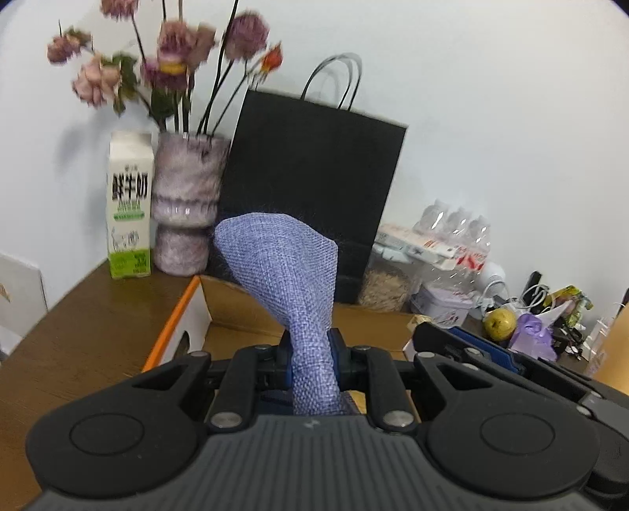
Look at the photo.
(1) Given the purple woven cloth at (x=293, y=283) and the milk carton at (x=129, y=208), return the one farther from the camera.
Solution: My answer is the milk carton.
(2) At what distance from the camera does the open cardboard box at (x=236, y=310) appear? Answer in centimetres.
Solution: About 37.9 cm.
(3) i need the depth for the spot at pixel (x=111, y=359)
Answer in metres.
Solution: Maybe 0.269 m.
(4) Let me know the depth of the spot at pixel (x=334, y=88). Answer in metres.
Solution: Around 0.475 m.
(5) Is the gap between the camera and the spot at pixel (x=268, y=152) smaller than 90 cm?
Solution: yes
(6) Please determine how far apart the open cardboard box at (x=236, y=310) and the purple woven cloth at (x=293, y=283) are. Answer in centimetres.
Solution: 26.8 cm or so.
